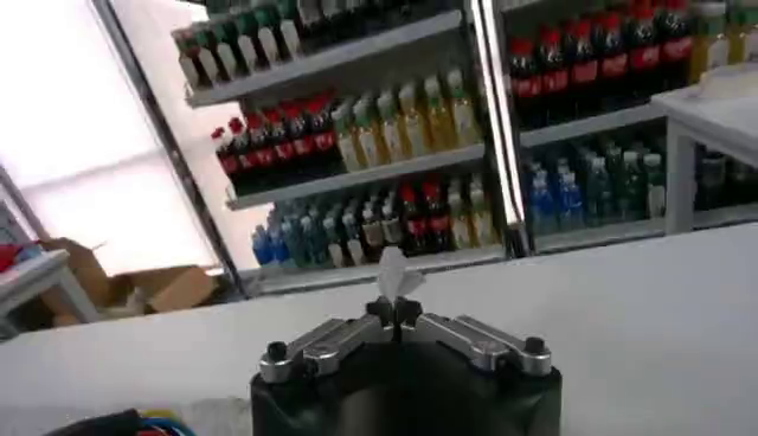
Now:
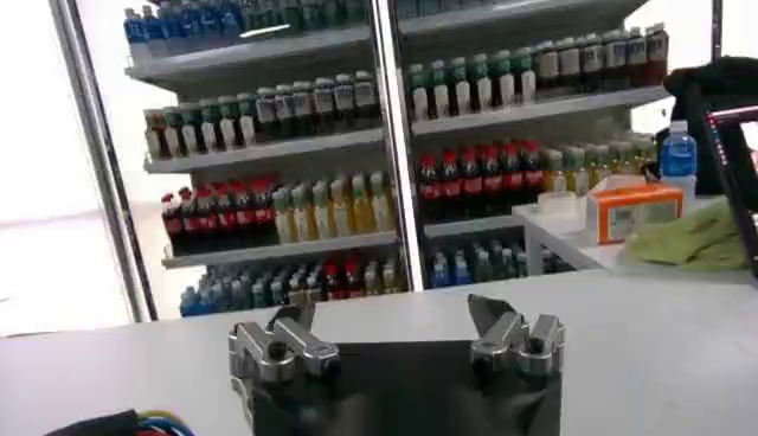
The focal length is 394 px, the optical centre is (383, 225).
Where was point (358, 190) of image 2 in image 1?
[433, 96]
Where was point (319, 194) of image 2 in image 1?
[385, 108]
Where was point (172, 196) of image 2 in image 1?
[222, 130]
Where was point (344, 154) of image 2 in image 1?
[410, 53]
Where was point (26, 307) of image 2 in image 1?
[121, 250]
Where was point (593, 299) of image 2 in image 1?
out of view
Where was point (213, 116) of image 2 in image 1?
[249, 27]
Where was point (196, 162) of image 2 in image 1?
[239, 88]
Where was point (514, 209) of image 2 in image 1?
[655, 98]
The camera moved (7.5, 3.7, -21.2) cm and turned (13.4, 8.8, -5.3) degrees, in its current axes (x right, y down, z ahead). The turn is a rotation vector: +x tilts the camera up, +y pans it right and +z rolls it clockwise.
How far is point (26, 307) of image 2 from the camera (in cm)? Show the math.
In image 1: (121, 250)
Lens distortion: small
Corrected for the turn = (121, 250) rotated by (-13.4, -8.8, 5.3) degrees = (4, 323)
Parallax in x = 4 - 26 = -22 px
Pixels from centre = 4 - 383 = -379 px
Depth = (focal length * move right - pixels from centre * move ahead) / parallax = (394 * 7.5 - (-379) * (-21.2)) / (-22) = (2955 - 8034.8) / (-22) = -5079.8 / (-22) = 230.9 cm
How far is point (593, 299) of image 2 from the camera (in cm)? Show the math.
In image 1: out of view, so can't triangulate
Depth by eye: about 54.0 cm
